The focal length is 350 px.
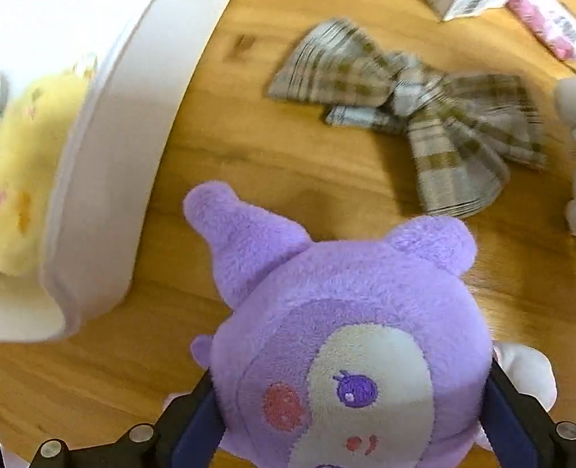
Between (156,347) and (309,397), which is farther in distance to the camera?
(156,347)

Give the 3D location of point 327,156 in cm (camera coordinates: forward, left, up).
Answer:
(18.1, -2.0, 4.1)

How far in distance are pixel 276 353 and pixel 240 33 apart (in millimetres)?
188

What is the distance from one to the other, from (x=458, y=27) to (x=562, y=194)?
134mm

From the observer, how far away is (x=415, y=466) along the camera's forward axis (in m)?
0.08

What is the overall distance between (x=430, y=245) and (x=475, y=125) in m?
0.12

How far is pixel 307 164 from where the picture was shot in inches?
7.12

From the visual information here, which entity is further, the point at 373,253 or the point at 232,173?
the point at 232,173

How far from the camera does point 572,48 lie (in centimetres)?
18.1

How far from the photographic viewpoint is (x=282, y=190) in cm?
18.0

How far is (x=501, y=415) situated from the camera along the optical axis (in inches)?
2.70

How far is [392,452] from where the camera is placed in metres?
0.08

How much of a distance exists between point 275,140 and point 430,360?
139mm

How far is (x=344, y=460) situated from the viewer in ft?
0.27

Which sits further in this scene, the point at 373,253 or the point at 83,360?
the point at 83,360

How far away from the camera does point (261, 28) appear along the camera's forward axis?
7.50 inches

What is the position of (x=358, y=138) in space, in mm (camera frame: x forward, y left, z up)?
(182, -37, 52)
